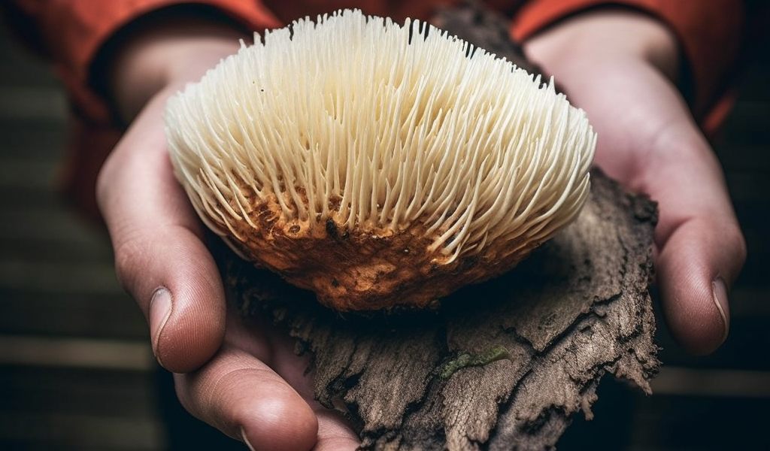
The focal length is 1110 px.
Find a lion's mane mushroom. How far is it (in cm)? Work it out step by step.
Pixel: (378, 158)
Edges: (168, 140), (587, 180)
Size in pixels = √((587 − 168)² + (180 − 140)²) = 421 px
Real size ≈ 13.0 cm
Depth = focal length × real size ÷ size in pixels = 1110 × 13.0 ÷ 421 = 34.3 cm
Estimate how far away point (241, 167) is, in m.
0.34
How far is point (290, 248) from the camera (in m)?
0.35
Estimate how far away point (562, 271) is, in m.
0.37
